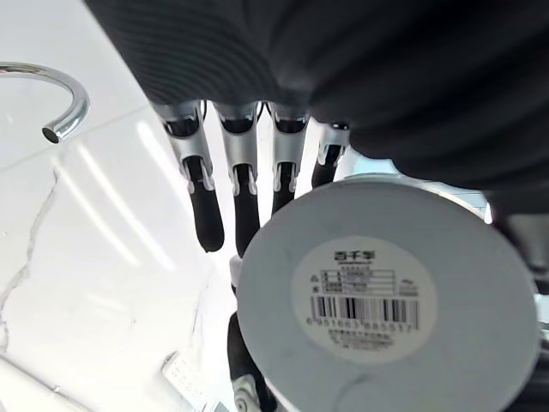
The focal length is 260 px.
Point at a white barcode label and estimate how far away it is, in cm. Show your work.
Position in the image: (364, 295)
Edge pixels: (294, 304), (436, 294)
Span in pixels = √((436 - 294)² + (304 - 294)²) = 142 px
Real span ≈ 4.8 cm
Distance from the camera = focal length · real span / span in pixels = 260 · 4.8 / 142 = 8.8 cm
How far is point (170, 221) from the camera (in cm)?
63.6
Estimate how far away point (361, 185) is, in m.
0.087
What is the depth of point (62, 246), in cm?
46.5
